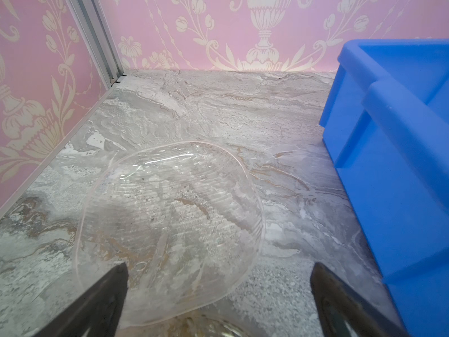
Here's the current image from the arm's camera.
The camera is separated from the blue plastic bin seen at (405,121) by 10 cm.
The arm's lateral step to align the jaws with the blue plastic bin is 10 cm right.
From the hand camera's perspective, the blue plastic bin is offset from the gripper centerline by 6 cm up.
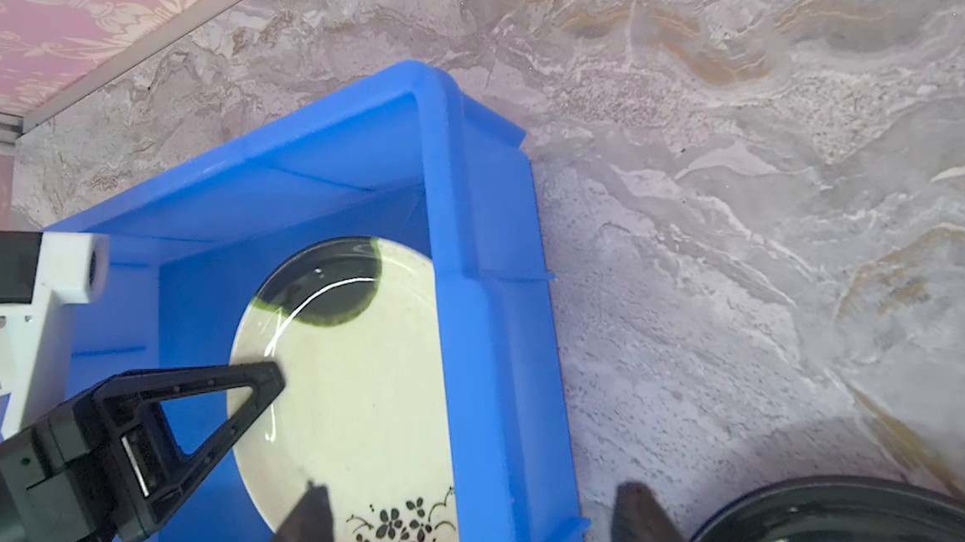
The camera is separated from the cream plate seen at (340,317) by 29 cm.
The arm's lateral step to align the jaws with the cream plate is 7 cm left.
